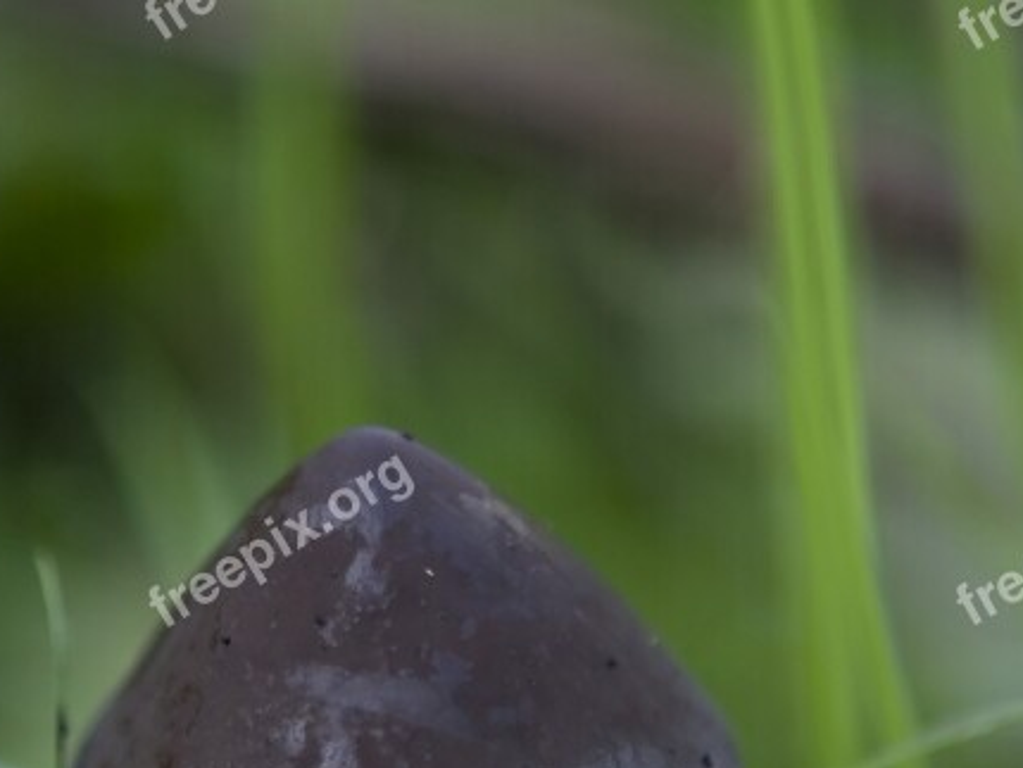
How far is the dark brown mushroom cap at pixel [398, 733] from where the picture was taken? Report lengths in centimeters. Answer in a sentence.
Seen from the camera, the dark brown mushroom cap at pixel [398, 733] lies at a depth of 12.4 cm.
